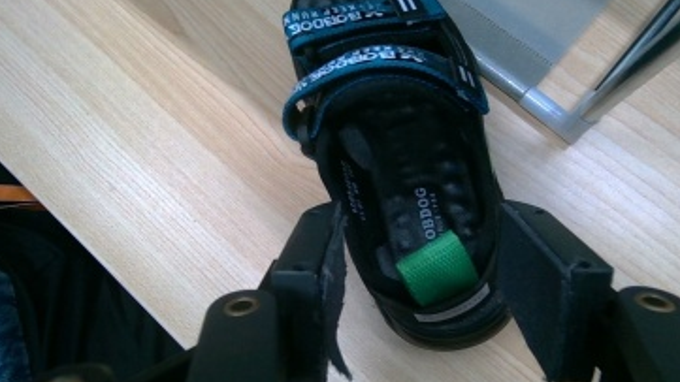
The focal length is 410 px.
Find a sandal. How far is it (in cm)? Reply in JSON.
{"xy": [387, 104], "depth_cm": 19.9}
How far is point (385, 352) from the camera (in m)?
0.202
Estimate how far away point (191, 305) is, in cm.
21.0
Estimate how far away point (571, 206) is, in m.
0.210
